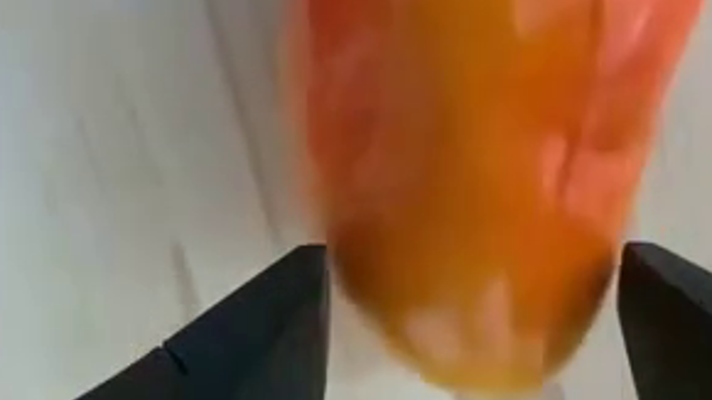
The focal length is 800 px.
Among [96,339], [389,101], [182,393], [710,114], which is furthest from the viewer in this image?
[96,339]

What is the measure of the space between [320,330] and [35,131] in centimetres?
9.0

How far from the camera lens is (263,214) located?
159 millimetres

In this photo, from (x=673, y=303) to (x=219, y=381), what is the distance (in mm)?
52

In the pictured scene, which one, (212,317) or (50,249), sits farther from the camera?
(50,249)

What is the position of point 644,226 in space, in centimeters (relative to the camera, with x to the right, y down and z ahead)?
(5.6, 0.5, 15.3)

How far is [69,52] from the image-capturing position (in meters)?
0.155

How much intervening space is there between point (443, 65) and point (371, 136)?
1.3 cm

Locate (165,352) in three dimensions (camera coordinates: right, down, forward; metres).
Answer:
(-0.017, 0.014, 0.077)

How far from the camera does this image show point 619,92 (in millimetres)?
96

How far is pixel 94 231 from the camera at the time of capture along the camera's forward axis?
0.163 meters

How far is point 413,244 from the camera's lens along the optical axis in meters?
0.103

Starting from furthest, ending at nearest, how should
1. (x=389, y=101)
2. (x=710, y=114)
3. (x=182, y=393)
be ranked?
(x=710, y=114), (x=389, y=101), (x=182, y=393)

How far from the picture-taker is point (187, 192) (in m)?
0.160

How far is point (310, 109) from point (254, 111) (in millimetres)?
51

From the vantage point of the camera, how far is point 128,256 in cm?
16.4

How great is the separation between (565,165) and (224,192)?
80mm

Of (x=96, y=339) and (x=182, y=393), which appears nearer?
(x=182, y=393)

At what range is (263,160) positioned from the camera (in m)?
0.157

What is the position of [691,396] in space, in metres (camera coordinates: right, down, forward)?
(0.037, 0.022, 0.088)

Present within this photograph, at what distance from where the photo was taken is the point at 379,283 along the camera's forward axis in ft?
0.350

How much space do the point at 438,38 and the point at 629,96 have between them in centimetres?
2.6

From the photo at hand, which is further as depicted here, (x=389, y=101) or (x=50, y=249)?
(x=50, y=249)
